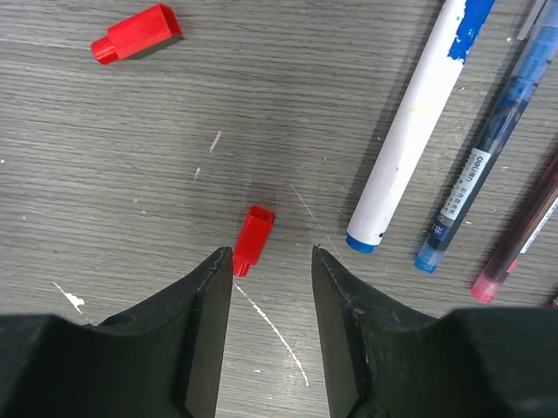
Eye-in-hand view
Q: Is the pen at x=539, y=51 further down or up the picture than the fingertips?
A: up
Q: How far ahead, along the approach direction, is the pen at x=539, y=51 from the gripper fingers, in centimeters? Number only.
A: 3.6
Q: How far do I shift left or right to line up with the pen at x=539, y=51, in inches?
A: 3.7 right
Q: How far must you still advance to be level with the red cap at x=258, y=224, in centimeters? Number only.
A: 1.1
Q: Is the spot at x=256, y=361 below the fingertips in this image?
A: yes
